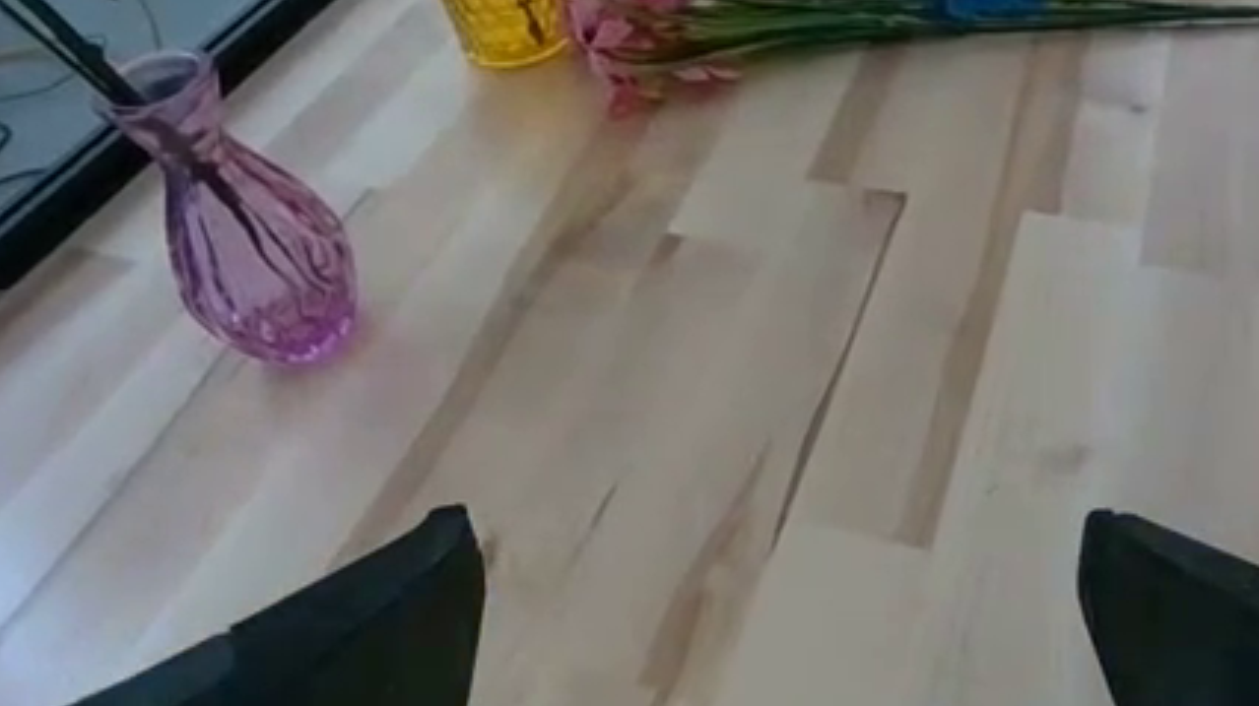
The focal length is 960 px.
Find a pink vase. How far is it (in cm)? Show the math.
Location: (255, 231)
Edge pixels: (174, 50), (303, 361)
Span in the image = sqrt((303 - 174)^2 + (361 - 50)^2) = 337 px
True span: about 11.1 cm
Distance from the camera = focal length * true span / span in the image = 960 * 11.1 / 337 = 31.6 cm
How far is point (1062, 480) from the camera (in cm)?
28.6
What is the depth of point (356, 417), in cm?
33.9
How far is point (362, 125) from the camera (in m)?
0.462
